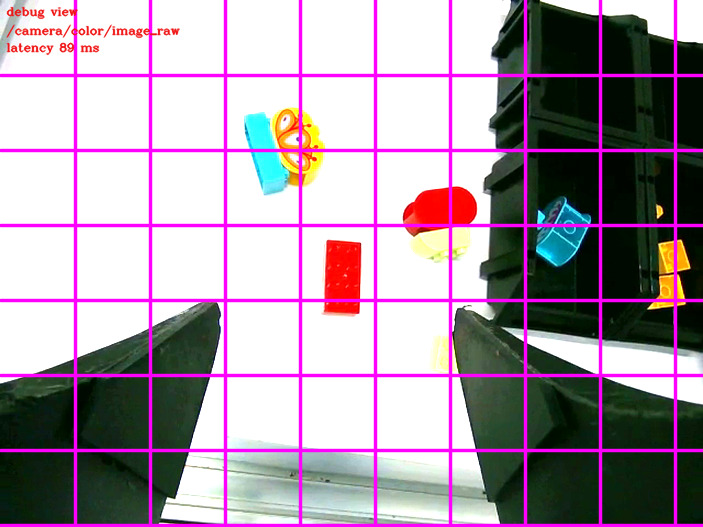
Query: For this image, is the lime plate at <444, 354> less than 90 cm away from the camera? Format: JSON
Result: {"answer": true}
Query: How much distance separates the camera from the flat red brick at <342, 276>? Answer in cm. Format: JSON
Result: {"answer_cm": 37.1}
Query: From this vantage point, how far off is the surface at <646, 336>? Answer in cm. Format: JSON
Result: {"answer_cm": 40.1}
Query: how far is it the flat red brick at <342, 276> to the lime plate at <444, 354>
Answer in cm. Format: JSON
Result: {"answer_cm": 11.4}
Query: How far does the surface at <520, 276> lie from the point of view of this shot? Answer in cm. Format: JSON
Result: {"answer_cm": 34.8}
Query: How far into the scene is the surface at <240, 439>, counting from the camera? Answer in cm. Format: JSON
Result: {"answer_cm": 35.0}
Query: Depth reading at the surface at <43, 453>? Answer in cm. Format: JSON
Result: {"answer_cm": 6.6}
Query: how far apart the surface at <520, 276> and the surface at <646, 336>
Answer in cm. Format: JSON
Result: {"answer_cm": 16.2}
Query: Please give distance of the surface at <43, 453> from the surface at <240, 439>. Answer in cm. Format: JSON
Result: {"answer_cm": 30.9}
